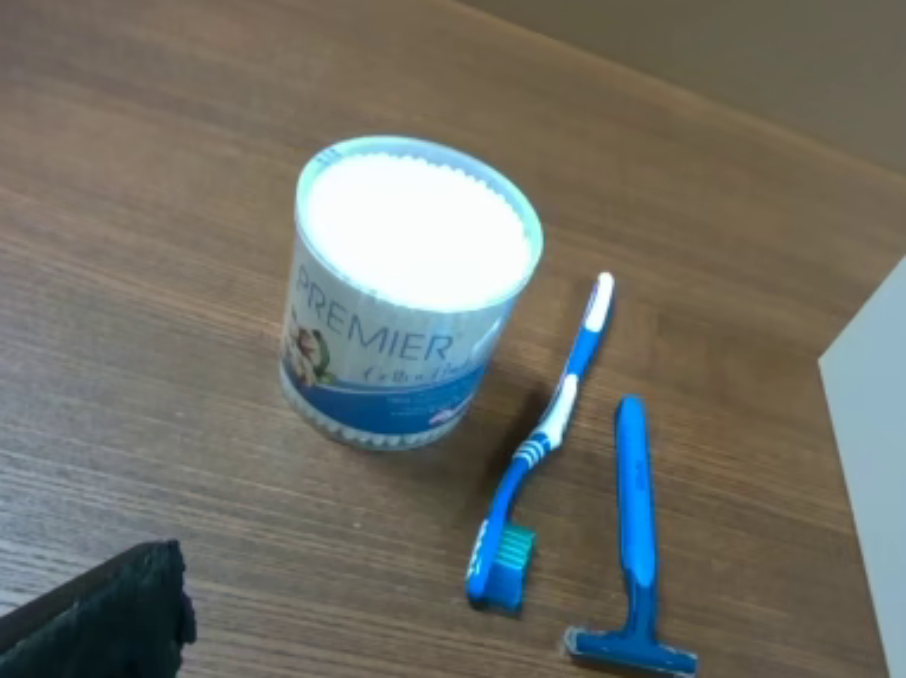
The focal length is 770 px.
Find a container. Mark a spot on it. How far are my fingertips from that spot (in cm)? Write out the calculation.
Where the fingertips would meet: at (556, 582), depth: about 9.5 cm
Container: at (387, 344), depth: about 23.5 cm
Ahead = object depth - fingertip depth = 23.5 - 9.5 = 14.0 cm
Right of the fingertips: about -5.3 cm
Down from the fingertips: about -2.3 cm
Distance = sqrt(ahead^2 + right^2 + down^2) = sqrt(14.0^2 + (-5.3)^2 + (-2.3)^2) = 15.1 cm
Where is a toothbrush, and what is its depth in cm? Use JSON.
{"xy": [503, 541], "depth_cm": 25.4}
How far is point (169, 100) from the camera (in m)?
0.373
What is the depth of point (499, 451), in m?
0.291
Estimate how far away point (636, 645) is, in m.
0.245
